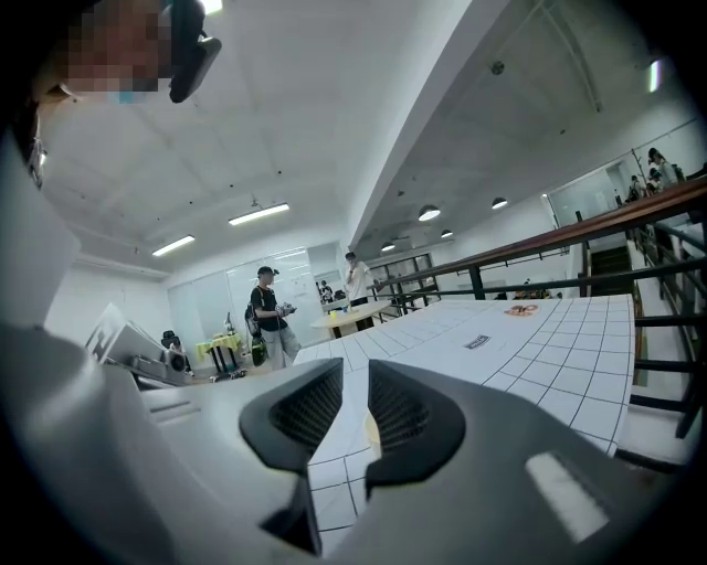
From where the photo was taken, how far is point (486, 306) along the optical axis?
648mm

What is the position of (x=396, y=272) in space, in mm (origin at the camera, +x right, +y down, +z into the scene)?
(1660, -271, 6671)

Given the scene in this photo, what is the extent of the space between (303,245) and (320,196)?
137.4 cm

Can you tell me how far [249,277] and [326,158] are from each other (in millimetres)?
3257

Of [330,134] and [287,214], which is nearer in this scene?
[330,134]

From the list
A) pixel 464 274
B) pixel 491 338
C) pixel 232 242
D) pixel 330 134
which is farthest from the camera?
pixel 464 274

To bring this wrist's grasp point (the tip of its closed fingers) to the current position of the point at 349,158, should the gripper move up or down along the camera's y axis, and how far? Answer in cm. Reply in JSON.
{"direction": "up", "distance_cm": 203.3}

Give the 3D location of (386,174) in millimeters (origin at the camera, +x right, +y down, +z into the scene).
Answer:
(347, -1172, 1688)

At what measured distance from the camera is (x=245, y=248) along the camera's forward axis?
3.73 metres

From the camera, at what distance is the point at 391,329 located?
80.7cm

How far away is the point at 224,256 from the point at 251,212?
5.880 feet

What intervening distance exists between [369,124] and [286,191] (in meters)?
2.68

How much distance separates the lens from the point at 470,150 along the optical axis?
288.7cm

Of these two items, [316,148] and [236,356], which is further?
[236,356]

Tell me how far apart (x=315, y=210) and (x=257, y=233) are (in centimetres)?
159.3

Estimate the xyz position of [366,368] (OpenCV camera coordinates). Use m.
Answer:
(0.034, 0.283, 0.488)

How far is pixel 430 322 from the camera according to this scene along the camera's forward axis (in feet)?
2.37

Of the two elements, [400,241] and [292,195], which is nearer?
[292,195]

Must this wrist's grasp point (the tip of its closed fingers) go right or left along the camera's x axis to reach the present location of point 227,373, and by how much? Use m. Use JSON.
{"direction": "left", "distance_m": 2.431}

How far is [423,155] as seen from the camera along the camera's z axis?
300.4cm

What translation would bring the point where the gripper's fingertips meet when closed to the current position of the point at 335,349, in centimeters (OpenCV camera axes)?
(-8.8, 28.2, 64.3)

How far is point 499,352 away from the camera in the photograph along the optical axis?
1.030ft

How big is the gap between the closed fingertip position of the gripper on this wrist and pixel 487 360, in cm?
40.7

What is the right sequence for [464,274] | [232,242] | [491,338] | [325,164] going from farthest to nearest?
[464,274] > [232,242] > [325,164] > [491,338]

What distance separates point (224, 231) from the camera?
361.4 centimetres

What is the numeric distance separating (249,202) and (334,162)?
2092 mm

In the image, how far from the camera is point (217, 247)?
3565 millimetres
